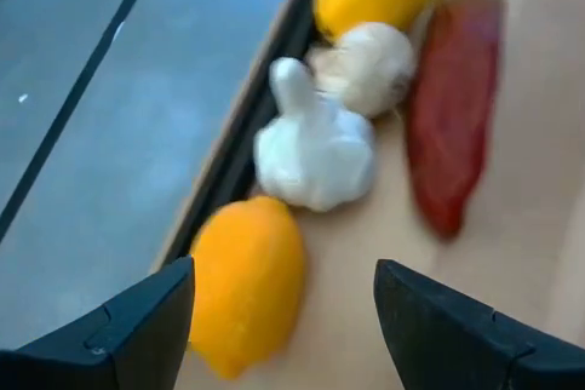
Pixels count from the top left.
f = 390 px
Prompt: If a reach ended at the red chili located at (452,109) instead of the lemon located at (240,287), which way must the arm go to fix it, right or left?
Response: left

Prompt: If this image were projected onto a thin translucent screen, which side of the red chili located at (452,109) would the lemon located at (240,287) seem to be on, right or left, to someone standing behind the screen?
Response: right

Prompt: If this image loads line by line from the bottom up, which of the red chili located at (452,109) or the lemon located at (240,287) appears on screen first?
Response: the lemon

